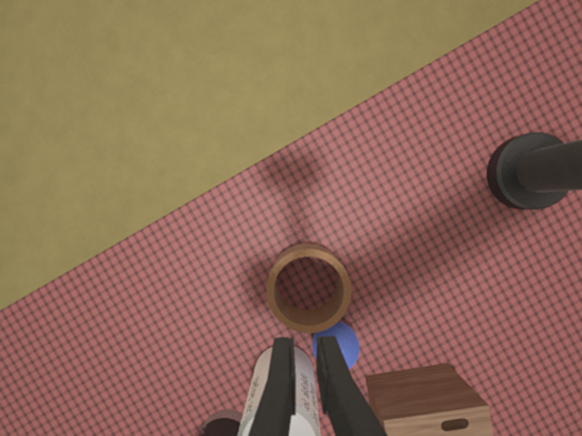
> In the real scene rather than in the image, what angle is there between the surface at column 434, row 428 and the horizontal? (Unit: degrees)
0
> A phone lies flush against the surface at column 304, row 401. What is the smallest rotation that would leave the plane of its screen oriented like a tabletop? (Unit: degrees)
90
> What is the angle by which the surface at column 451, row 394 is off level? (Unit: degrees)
90
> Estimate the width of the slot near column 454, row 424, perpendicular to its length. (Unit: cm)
1.1
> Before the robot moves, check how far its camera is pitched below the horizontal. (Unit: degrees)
88
